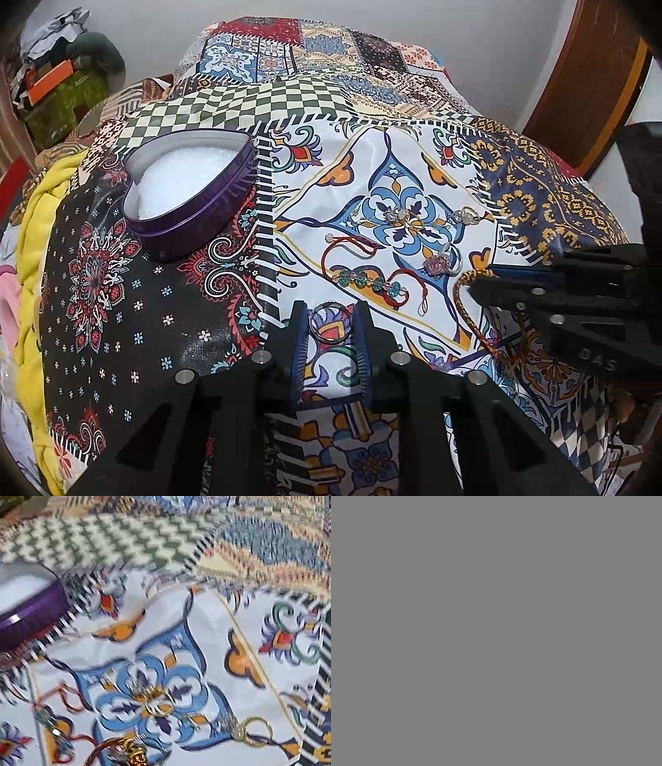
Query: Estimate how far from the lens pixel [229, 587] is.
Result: It's about 224 mm away.
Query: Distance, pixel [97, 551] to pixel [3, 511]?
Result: I get 1560 mm.
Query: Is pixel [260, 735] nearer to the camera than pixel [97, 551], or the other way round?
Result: Pretty sure it's pixel [260, 735].
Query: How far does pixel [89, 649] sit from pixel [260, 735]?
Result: 131 mm or so.
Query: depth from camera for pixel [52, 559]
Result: About 311 mm from the camera.
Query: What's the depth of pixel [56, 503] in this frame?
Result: 981 mm, roughly.
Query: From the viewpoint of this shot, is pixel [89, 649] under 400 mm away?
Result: Yes.
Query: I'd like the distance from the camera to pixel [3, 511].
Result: About 1456 mm from the camera.
